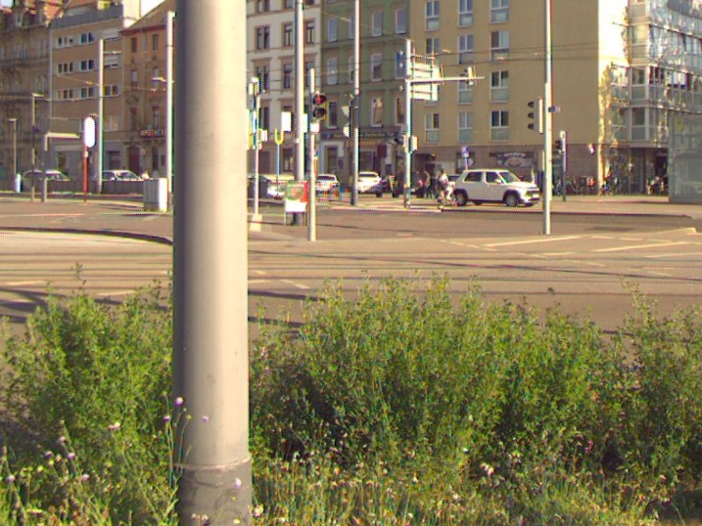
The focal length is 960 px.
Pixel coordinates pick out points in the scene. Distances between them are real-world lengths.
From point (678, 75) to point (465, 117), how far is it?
15883 mm

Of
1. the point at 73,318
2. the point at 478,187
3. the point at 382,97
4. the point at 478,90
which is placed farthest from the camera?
the point at 382,97

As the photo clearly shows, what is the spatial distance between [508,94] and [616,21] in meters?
8.67

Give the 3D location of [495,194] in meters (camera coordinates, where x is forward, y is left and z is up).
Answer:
(41.09, -6.18, 2.87)

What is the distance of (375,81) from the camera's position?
74034 mm

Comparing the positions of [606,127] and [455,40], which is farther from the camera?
[455,40]

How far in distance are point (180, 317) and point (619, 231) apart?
47.5 feet

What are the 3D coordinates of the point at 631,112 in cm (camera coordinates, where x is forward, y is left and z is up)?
(6719, -1973, 1016)

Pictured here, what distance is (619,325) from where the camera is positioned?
9.72 meters

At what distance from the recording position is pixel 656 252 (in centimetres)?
1696

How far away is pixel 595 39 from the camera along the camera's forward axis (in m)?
62.3

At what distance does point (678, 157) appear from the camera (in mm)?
47848

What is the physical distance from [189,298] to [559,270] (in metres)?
5.65

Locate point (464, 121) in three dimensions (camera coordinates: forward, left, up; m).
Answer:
(69.08, -8.19, 9.87)

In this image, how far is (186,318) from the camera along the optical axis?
32.3 feet

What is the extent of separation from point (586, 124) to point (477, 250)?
48.4 m

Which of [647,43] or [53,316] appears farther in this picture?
[647,43]

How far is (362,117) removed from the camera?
7527 centimetres

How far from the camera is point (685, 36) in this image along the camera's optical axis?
70216 millimetres

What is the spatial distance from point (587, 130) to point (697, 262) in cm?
4932

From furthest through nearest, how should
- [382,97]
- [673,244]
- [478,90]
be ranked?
[382,97] → [478,90] → [673,244]

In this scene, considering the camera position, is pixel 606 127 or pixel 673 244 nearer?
pixel 673 244

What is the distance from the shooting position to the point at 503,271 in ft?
46.7
